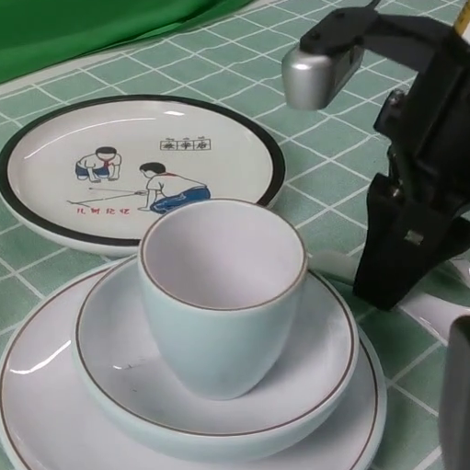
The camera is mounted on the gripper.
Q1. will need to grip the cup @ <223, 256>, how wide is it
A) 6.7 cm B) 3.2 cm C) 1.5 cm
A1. A

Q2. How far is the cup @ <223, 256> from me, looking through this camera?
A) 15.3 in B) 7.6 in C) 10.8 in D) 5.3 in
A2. A

